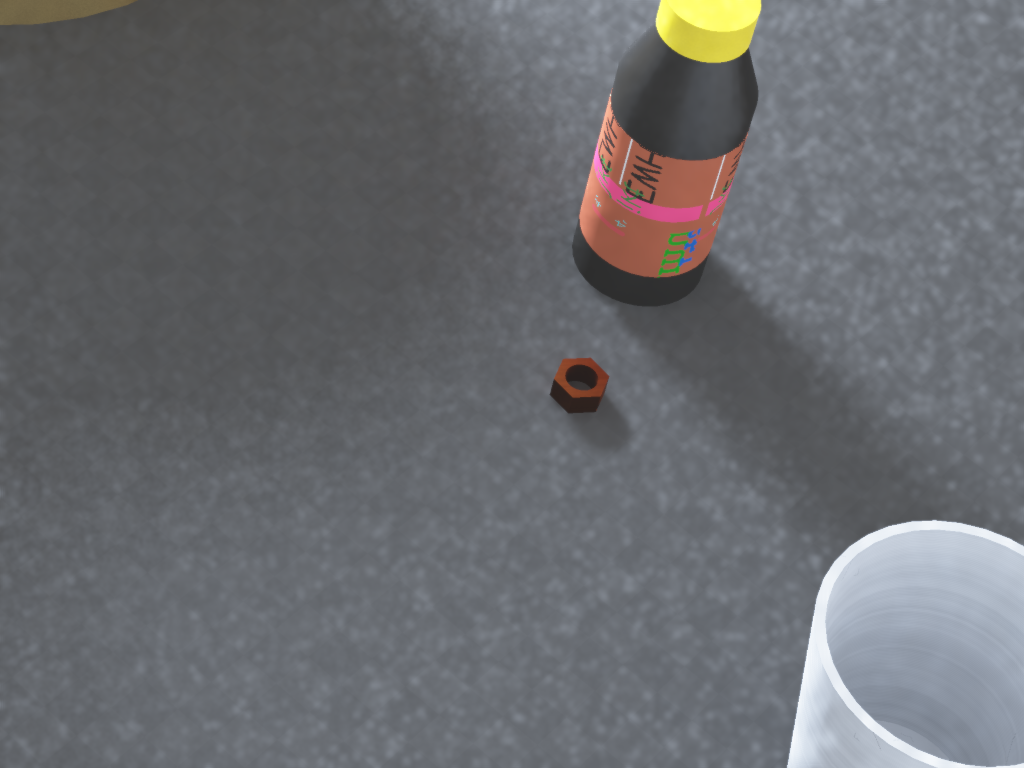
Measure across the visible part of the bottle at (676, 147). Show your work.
Real size ~ 4.5 cm
Edge pixels: (602, 127), (737, 164)
Size in pixels = sqrt((737 - 602)**2 + (164 - 127)**2) = 140 px
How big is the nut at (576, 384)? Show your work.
Real size ~ 1.6 cm
Edge pixels: (555, 375), (602, 395)
Size in pixels = sqrt((602 - 555)**2 + (395 - 375)**2) = 51 px
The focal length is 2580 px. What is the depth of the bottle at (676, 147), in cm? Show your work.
Depth = focal length * real size / size in pixels = 2580 * 4.5 / 140 = 82.9 cm
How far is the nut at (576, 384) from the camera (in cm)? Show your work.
Depth = focal length * real size / size in pixels = 2580 * 1.6 / 51 = 80.9 cm
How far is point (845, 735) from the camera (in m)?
0.684
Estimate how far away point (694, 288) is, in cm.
87.4
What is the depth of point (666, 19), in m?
0.788
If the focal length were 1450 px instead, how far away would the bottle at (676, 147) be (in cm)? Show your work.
Depth = focal length * real size / size in pixels = 1450 * 4.5 / 140 = 46.6 cm
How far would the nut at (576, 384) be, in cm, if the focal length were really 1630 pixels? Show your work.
Depth = focal length * real size / size in pixels = 1630 * 1.6 / 51 = 51.1 cm
